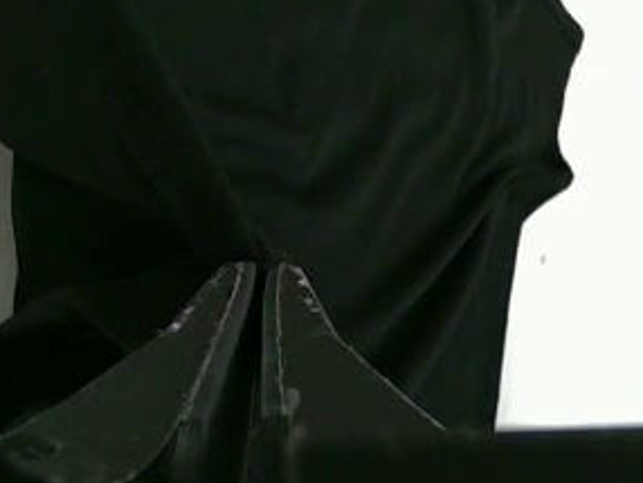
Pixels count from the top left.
| depth of the point at (1,81) | 0.243 m. |
| the point at (95,299) z distance from camera | 0.248 m. |
| farther target (the point at (21,288), the point at (324,326)) | The point at (21,288). |
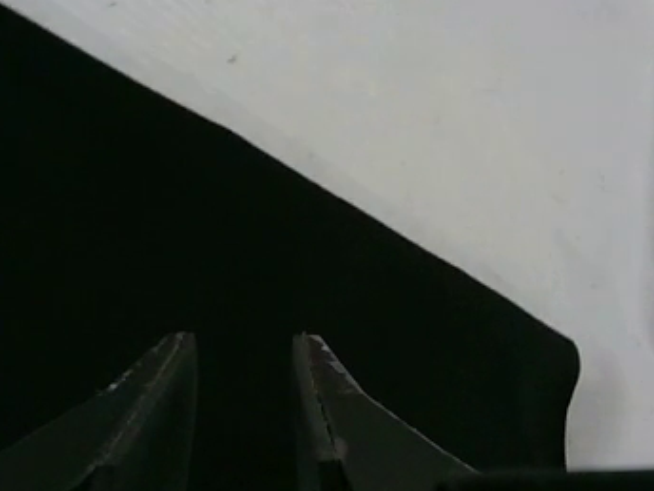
| depth of the point at (208,463) | 0.257 m. |
| the point at (33,486) z distance from camera | 0.072 m. |
| farther target (the point at (518,71), the point at (23,33)) | The point at (518,71). |
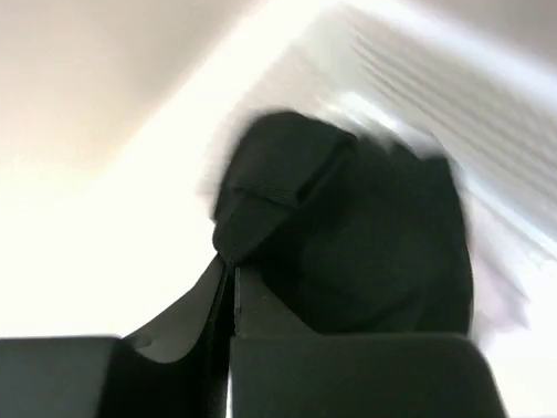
| depth of the point at (354,240) | 0.148 m. |
| the point at (502,137) z distance from camera | 0.254 m. |
| farther target (the point at (163,146), the point at (64,116)) | The point at (163,146). |
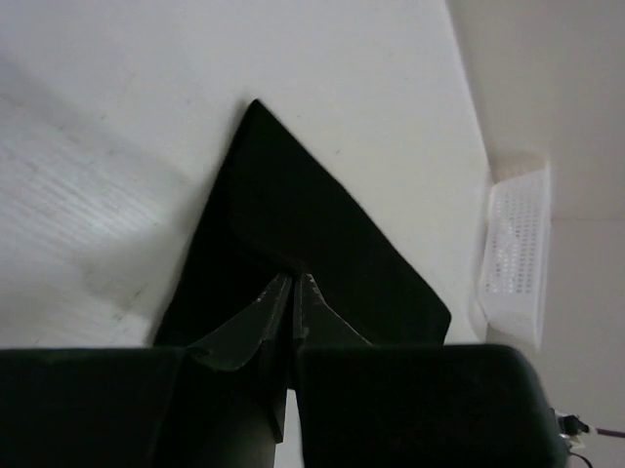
| depth of the point at (141,247) | 0.177 m. |
| the point at (48,289) z distance from camera | 0.146 m. |
| farther target (the point at (406,157), the point at (185,69)) | The point at (406,157). |
